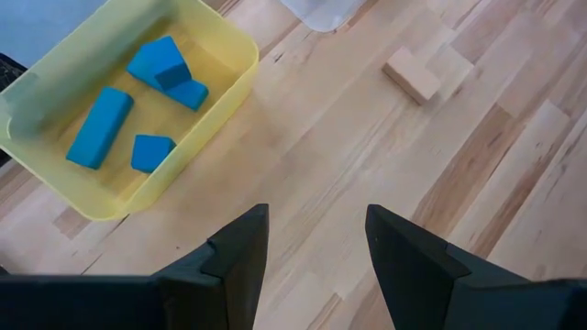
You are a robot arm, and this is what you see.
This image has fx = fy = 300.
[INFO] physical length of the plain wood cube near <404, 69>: 5.9 cm
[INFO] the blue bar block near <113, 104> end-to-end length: 7.4 cm
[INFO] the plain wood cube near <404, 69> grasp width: 3.3 cm
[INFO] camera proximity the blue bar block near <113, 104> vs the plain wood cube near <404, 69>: the blue bar block
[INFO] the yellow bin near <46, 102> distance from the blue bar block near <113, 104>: 4.9 cm
